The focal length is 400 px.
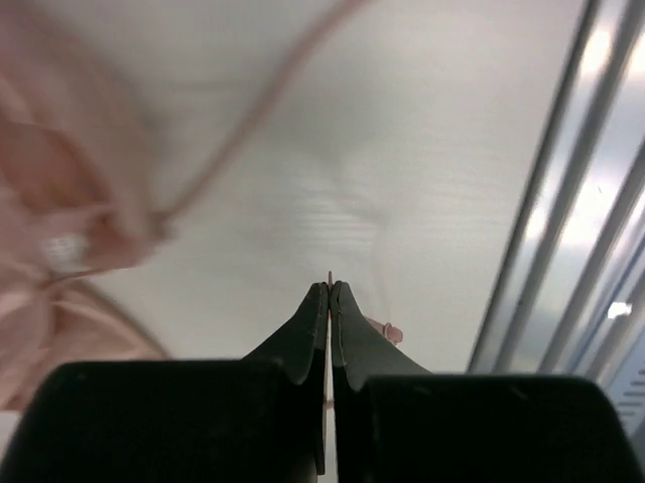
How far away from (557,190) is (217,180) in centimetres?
16.3

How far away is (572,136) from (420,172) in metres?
0.067

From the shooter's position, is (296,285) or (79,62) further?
(296,285)

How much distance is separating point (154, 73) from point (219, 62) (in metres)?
0.028

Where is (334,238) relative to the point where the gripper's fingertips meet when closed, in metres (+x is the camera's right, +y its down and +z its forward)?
(0.002, -0.021, 0.056)

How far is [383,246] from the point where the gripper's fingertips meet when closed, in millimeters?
67

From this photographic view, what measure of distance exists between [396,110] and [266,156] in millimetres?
61

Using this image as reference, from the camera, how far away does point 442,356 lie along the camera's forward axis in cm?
25.3

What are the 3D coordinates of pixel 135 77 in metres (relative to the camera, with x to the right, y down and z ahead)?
(-0.080, -0.068, 0.162)

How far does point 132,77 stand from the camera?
0.162 m

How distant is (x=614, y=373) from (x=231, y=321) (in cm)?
24.8

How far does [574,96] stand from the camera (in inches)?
6.41

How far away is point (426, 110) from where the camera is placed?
0.168m

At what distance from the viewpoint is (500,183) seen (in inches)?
7.33

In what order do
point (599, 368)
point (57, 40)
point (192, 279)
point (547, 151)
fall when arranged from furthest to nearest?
point (599, 368), point (192, 279), point (547, 151), point (57, 40)

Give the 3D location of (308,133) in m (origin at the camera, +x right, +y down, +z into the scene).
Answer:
(-0.008, -0.048, 0.175)

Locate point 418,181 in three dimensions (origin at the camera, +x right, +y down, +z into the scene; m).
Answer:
(0.043, -0.029, 0.186)

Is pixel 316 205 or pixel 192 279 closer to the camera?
pixel 316 205

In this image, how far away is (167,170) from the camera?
0.185m

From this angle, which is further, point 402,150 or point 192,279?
point 192,279

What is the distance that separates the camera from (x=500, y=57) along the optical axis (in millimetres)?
156

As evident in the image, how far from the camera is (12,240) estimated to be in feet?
0.614

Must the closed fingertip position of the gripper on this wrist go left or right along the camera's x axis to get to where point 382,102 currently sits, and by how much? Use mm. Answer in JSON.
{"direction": "right", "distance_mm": 22}

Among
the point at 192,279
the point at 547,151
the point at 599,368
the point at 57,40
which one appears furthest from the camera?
the point at 599,368

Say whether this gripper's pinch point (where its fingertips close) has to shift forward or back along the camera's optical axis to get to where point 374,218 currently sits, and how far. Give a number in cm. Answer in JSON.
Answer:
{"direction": "forward", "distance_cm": 4.9}

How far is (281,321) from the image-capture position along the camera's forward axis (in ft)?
0.783

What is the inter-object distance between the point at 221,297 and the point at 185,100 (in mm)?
111
